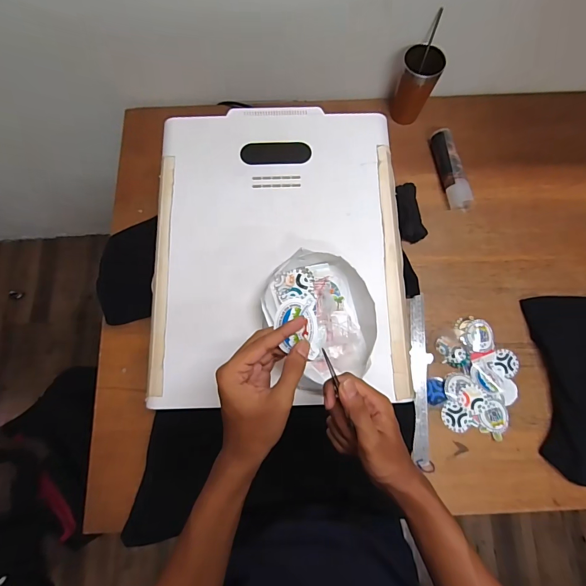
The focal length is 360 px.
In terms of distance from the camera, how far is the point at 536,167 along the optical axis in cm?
82.5

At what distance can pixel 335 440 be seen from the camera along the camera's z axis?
0.406 meters

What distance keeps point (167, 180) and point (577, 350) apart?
82.3cm

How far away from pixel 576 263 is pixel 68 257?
1.839 m

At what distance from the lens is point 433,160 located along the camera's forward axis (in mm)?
809

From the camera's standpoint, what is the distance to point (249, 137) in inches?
25.19

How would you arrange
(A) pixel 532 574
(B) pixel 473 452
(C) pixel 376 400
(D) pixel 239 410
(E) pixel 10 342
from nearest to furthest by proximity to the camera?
(D) pixel 239 410, (C) pixel 376 400, (B) pixel 473 452, (A) pixel 532 574, (E) pixel 10 342

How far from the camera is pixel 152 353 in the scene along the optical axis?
1.825 ft

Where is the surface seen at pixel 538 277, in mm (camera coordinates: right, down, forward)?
(513, -33, 752)

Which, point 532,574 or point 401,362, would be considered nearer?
point 401,362

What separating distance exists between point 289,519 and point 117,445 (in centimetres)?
36.3

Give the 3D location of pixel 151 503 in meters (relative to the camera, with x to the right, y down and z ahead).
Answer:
(-0.252, 0.375, 0.641)

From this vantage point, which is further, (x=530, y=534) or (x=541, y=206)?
(x=530, y=534)

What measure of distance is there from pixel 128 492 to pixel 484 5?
1.277 m

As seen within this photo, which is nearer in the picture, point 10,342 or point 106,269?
point 106,269

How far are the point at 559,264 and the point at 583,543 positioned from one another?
1241 mm

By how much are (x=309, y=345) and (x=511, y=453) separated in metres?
0.546

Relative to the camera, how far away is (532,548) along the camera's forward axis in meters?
1.314

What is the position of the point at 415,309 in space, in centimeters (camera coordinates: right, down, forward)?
(25.1, 3.5, 73.7)

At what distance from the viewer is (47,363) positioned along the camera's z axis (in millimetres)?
1500

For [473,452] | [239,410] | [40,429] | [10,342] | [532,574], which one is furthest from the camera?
[10,342]

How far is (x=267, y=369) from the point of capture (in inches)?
15.50

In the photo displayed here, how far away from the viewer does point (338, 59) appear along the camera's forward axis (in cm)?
81.7
